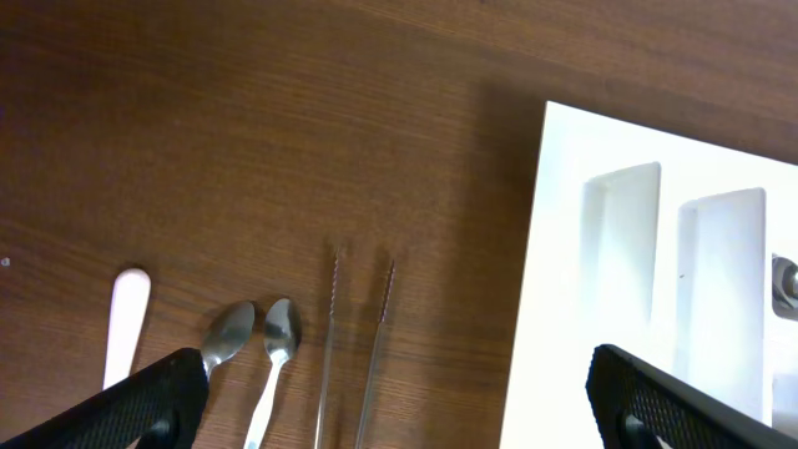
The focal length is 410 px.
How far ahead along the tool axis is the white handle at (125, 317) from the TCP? Approx. 5.6 inches.
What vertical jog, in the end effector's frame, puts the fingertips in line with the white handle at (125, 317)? 4.0 inches down.
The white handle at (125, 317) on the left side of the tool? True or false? true
